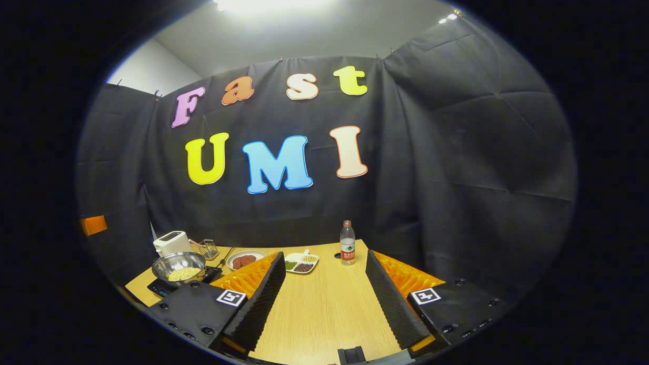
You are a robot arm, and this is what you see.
**From the camera, how far is the spot at pixel (x=438, y=77) (cm)? Digits only.**
46.4

**Where along the depth axis is the bottle at (x=347, y=243), counting from the camera (cm)? Digits only.**
61.9

**Which is nearer to the camera, would you say: the spot at pixel (x=298, y=279) or the spot at pixel (x=301, y=147)?**
spot at pixel (x=298, y=279)

